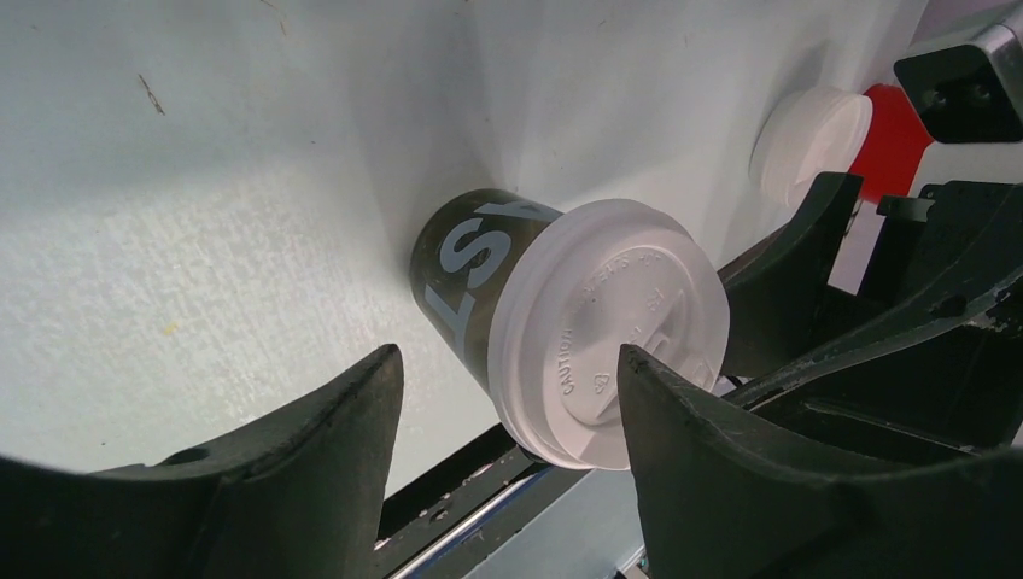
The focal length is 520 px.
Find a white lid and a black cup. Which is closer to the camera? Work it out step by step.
White lid: pixel (612, 282), depth ≈ 15.1 cm
Black cup: pixel (478, 235), depth ≈ 19.4 cm
Comparison: 15.1 < 19.4
Closer: white lid
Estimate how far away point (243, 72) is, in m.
0.148
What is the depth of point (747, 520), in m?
0.065
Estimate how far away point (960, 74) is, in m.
0.183
